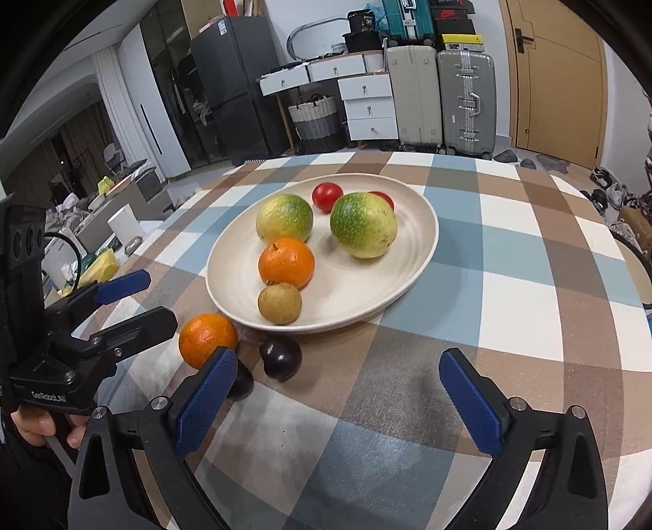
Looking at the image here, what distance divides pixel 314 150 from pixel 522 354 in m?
2.056

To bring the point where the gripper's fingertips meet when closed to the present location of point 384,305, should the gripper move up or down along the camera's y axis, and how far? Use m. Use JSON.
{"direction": "up", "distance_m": 0.023}

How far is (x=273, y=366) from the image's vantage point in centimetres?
13.7

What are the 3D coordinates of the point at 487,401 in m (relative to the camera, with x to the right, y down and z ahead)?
(0.049, 0.040, 0.065)

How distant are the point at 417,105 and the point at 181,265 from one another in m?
1.717

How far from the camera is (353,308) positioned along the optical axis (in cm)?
17.3

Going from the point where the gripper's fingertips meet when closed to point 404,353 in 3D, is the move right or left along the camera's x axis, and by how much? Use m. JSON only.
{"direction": "right", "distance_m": 0.040}

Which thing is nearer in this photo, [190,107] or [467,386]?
[467,386]

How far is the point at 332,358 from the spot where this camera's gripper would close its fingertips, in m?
0.026

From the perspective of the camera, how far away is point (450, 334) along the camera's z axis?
14.7 centimetres

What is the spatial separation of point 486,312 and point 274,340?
0.142 metres

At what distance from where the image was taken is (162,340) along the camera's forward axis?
0.354ft

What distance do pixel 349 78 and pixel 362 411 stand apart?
190.3 centimetres

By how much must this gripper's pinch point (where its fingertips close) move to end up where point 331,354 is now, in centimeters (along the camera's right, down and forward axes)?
(-0.5, 1.0, 2.5)

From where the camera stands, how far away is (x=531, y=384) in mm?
109

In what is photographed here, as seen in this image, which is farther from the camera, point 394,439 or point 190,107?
point 190,107

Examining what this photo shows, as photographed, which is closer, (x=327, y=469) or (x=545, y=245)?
(x=327, y=469)

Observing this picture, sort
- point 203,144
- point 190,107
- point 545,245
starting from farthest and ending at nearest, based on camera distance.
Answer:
point 203,144
point 190,107
point 545,245

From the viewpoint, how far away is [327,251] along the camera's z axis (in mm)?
217

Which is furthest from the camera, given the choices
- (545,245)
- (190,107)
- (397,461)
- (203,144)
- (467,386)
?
(203,144)

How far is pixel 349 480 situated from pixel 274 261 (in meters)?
0.147

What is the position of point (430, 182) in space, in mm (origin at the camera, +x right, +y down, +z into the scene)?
(116, -124, 279)

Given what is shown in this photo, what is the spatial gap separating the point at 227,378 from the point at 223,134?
8.325ft

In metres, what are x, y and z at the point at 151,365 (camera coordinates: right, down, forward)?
(-0.166, 0.074, 0.168)

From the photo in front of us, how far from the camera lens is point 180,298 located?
22.3 cm

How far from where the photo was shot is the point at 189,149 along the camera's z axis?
2.306 meters

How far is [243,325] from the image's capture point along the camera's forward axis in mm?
183
